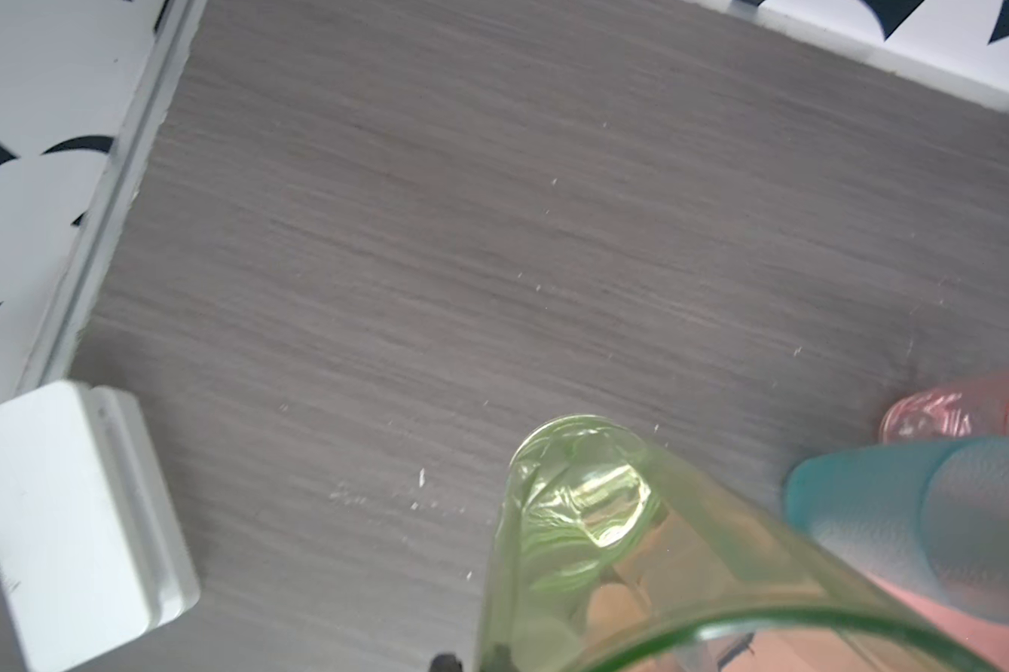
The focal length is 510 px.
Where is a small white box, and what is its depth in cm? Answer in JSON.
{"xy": [69, 521], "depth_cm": 27.4}
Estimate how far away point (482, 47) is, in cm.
36.6
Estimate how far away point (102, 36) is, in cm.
36.4
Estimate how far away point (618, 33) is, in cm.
37.0
